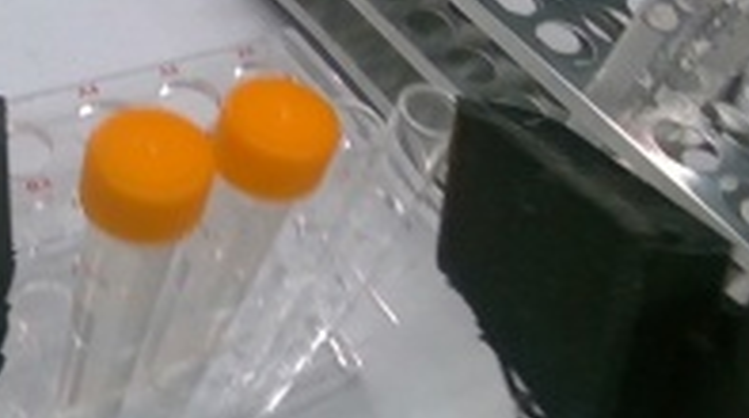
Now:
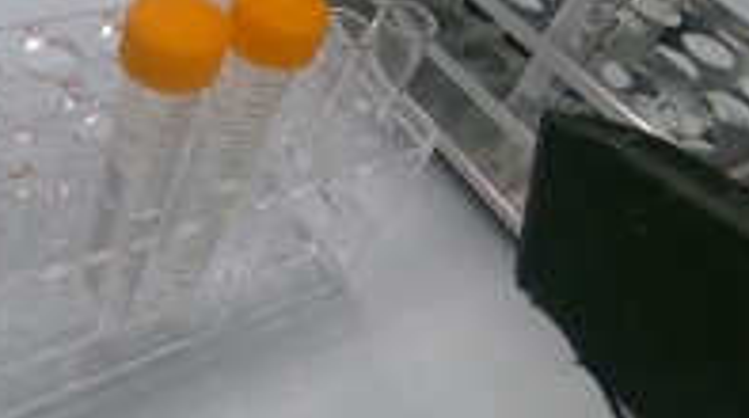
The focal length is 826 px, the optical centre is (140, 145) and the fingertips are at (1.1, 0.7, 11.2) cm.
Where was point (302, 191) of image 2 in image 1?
[313, 278]
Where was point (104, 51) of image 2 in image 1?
[78, 141]
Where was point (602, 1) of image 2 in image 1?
[658, 52]
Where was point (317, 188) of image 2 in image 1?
[330, 274]
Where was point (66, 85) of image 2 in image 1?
[33, 186]
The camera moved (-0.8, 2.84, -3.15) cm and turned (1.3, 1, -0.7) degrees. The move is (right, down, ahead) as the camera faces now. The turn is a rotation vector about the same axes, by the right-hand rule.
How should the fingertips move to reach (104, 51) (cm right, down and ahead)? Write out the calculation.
Match in image 1: (78, 141)
Lens distortion: small
With the camera's turn undone = (78, 141) rotated by (-1.3, -1, 0.7) degrees = (63, 159)
Disparity in y = 159 − 51 = 108 px
Pixels from centre = 159 − 145 = 14 px
Depth = (focal length × move down − pixels from centre × move ahead) / disparity = (826 × 2.84 − 14 × (-3.15)) / 108 = (2345.84 − (-44.1)) / 108 = 2389.94 / 108 = 22.1 cm
Right of the camera = (x − centre x) × depth / focal length = (104 − 140) × 22.1 / 826 = -1.0 cm
Down from the camera = (y − centre y) × depth / focal length = (51 − 145) × 22.1 / 826 = -2.5 cm
Offset = (right, down, depth) − fingertips = (-1.0, -2.5, 22.1) − (1.1, 0.7, 11.2) = (-2.1, -3.2, 10.9) cm
Between the fingers? no
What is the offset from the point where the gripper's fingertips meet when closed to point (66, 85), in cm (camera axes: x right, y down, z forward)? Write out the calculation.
Match in image 1: (33, 186)
Lens distortion: small
With the camera's turn undone = (33, 186) rotated by (-1.3, -1, 0.7) degrees = (18, 204)
Disparity in y = 204 − 85 = 119 px
Pixels from centre = 204 − 145 = 59 px
Depth = (focal length × move down − pixels from centre × move ahead) / disparity = (826 × 2.84 − 59 × (-3.15)) / 119 = (2345.84 − (-185.85)) / 119 = 2531.69 / 119 = 21.3 cm
Right of the camera = (x − centre x) × depth / focal length = (66 − 140) × 21.3 / 826 = -1.9 cm
Down from the camera = (y − centre y) × depth / focal length = (85 − 145) × 21.3 / 826 = -1.5 cm
Offset = (right, down, depth) − fingertips = (-1.9, -1.5, 21.3) − (1.1, 0.7, 11.2) = (-3.0, -2.2, 10.1) cm
Between the fingers? no
